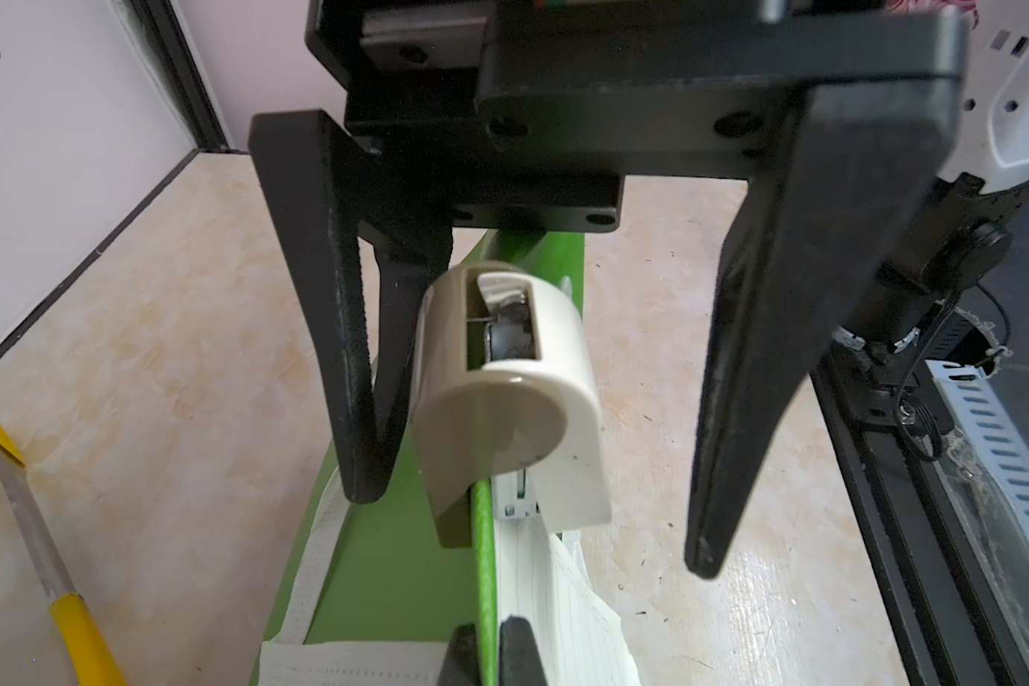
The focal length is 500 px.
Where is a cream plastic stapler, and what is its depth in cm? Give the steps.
Location: (505, 408)
Endpoints: (410, 412), (596, 384)
Span in the image = √((596 − 410)² + (412 − 384)²) = 188 px
Physical span ≈ 3.3 cm
Depth = focal length × physical span ÷ span in the image = 500 × 3.3 ÷ 188 = 8.8 cm
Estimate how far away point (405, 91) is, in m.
0.111
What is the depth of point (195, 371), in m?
0.442
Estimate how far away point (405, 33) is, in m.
0.100
